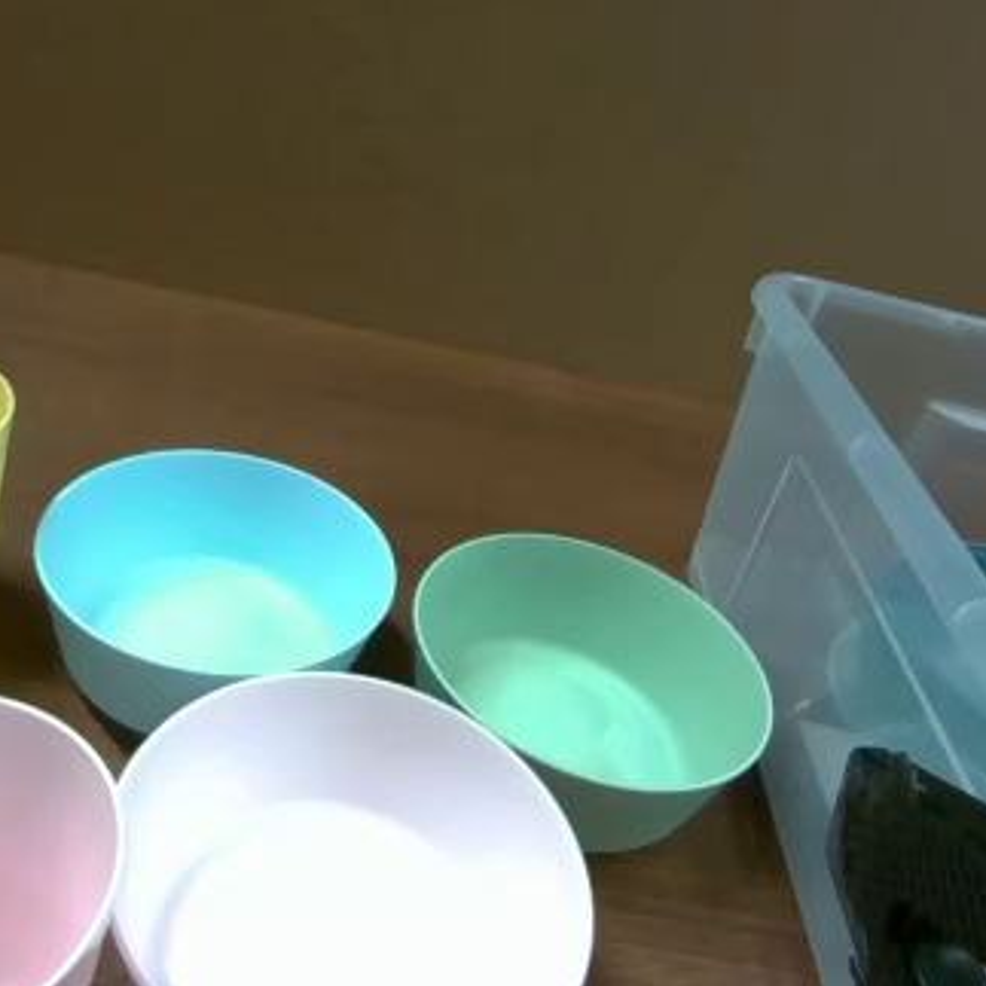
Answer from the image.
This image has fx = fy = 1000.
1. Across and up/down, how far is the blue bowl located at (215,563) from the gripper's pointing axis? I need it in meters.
left: 0.058 meters and down: 0.140 meters
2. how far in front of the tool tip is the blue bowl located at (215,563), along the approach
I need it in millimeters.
about 257 millimeters
